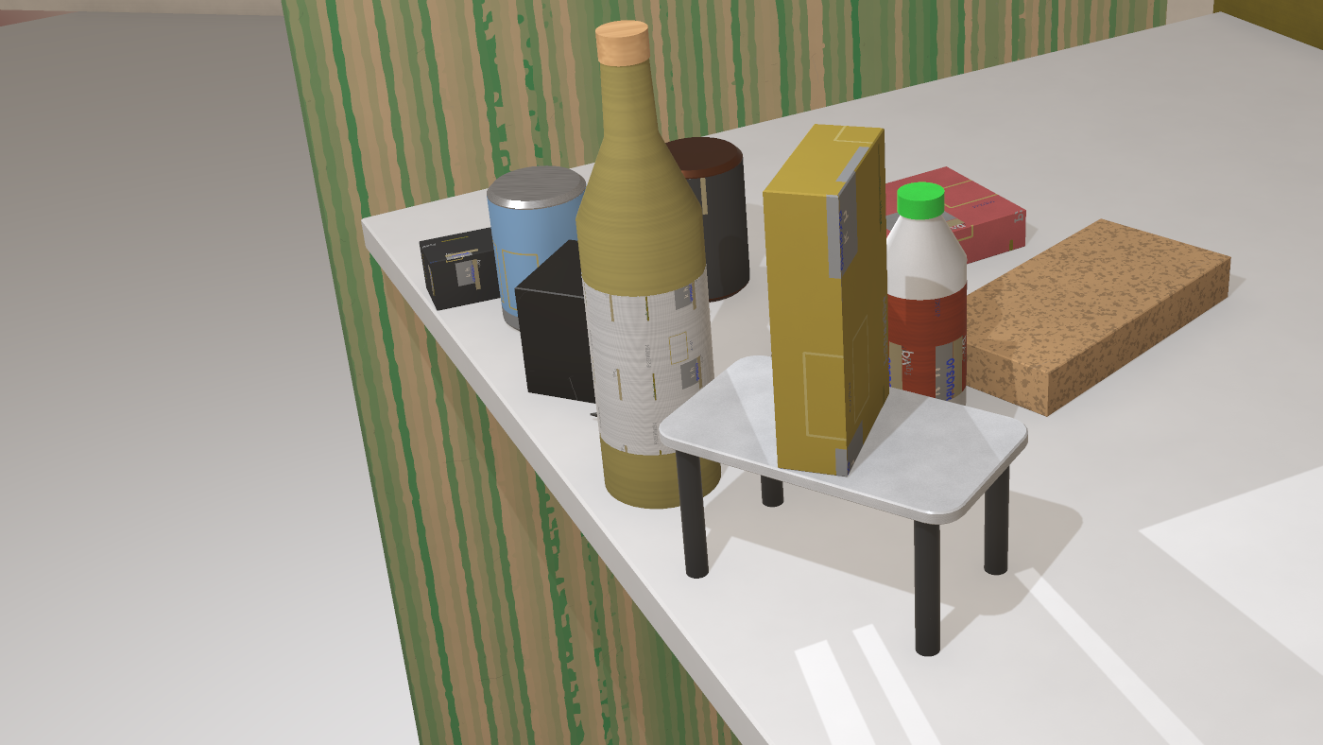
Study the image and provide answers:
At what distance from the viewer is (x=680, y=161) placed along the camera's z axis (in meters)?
1.33

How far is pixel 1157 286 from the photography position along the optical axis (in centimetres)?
126.1

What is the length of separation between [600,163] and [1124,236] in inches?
19.01

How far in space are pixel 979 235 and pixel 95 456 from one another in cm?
205.6

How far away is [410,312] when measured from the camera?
174.8 centimetres

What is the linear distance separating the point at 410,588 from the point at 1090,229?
864 mm

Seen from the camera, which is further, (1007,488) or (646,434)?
(646,434)

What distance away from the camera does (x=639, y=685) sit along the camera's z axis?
6.804 ft

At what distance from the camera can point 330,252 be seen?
1.70 m

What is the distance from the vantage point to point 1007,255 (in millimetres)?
1400

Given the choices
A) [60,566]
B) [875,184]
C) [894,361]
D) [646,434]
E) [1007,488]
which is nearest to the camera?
[875,184]

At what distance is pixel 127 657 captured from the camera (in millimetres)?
2526

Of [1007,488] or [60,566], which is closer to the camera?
[1007,488]

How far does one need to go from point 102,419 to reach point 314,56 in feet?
5.65

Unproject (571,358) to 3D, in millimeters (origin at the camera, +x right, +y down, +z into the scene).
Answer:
(-63, -9, 1236)

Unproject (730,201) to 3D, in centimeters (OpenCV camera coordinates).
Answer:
(5.1, -12.8, 133.4)

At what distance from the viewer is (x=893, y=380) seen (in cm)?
118.3
